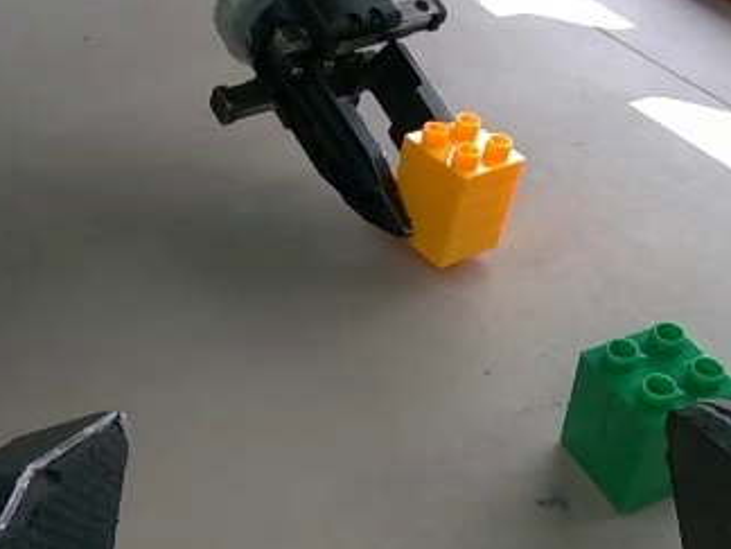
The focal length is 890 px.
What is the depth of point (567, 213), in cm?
33.9
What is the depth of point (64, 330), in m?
0.302
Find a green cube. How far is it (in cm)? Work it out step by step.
Position in the image: (635, 378)
Edges: (584, 467), (698, 345)
Apparent span = sqrt((698 - 584)**2 + (467 - 345)**2) = 167 px
True span ~ 4.5 cm
Distance from the camera = focal length * true span / apparent span = 890 * 4.5 / 167 = 24.0 cm
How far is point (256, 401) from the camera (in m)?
0.274
